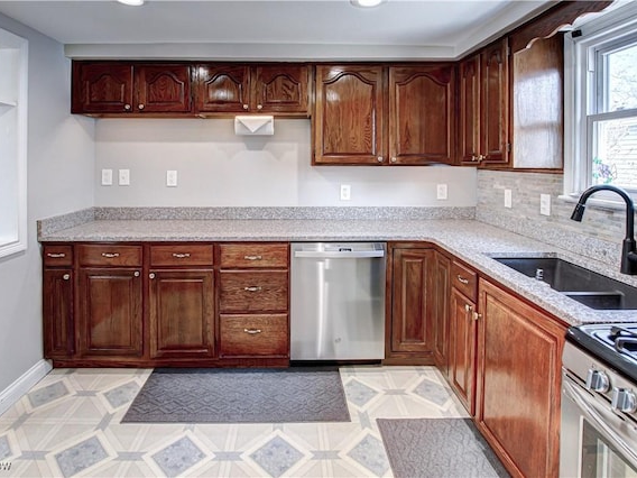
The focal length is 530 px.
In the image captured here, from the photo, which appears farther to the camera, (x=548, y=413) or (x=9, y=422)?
(x=9, y=422)

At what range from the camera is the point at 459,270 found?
2.81 metres

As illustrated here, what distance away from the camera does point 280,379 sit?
329 cm

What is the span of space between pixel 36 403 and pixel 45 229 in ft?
3.38

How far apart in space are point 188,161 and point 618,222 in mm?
2803

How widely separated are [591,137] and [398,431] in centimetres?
175

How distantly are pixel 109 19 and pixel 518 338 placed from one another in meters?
2.67

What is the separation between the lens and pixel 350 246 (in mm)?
3343

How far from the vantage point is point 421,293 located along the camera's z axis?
3.40 meters

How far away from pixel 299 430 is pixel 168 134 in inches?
93.0

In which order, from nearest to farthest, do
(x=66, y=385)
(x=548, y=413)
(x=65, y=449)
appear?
(x=548, y=413) → (x=65, y=449) → (x=66, y=385)

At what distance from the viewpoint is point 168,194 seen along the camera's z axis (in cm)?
394

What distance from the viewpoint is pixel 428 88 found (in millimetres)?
3675

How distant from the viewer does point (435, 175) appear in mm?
4035

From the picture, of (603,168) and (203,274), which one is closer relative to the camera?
(603,168)

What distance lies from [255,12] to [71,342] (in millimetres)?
2277

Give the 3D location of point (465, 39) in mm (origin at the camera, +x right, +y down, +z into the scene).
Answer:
(933, -1260, 3396)

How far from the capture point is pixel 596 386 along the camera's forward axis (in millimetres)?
1438

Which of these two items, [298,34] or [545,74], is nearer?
[545,74]

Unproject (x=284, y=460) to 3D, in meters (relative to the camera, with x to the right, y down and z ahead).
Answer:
(-0.15, 0.99, 2.38)

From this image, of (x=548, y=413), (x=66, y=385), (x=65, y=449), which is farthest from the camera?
(x=66, y=385)

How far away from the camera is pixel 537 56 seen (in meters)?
2.77

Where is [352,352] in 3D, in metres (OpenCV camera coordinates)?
(0.22, 0.73, 3.44)
